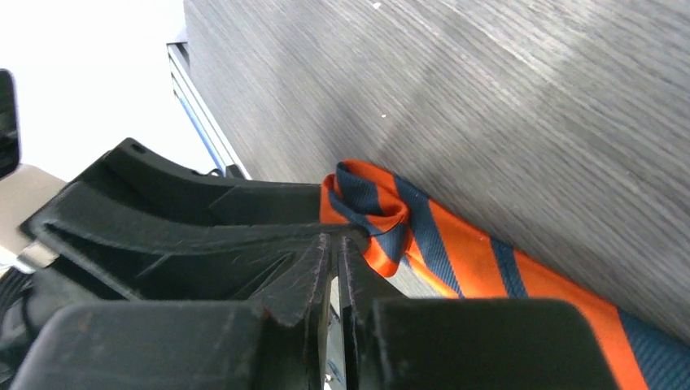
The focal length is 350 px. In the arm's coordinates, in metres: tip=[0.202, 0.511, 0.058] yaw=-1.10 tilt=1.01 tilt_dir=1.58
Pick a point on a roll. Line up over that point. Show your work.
Roll: pixel (366, 204)
Spot straight below the gripper: (369, 227)
Error right in the image ≈ -0.012 m
Error up in the image ≈ 0.004 m
Image right, in the arm's axes = (cos(yaw), sin(yaw)) = (cos(-1.10), sin(-1.10)) = (0.454, -0.891)
Image up, in the arm's axes = (-sin(yaw), cos(yaw)) = (0.891, 0.454)
Move = error right × image right + error up × image up = -0.012 × (0.454, -0.891) + 0.004 × (0.891, 0.454) = (-0.002, 0.013) m
New position = tip + move = (0.202, 0.511) + (-0.002, 0.013) = (0.200, 0.524) m
Length of the move = √((-0.002)² + 0.013²) = 0.013 m
Lined up before moving (within 0.02 m)? 0.013 < 0.02, so yes
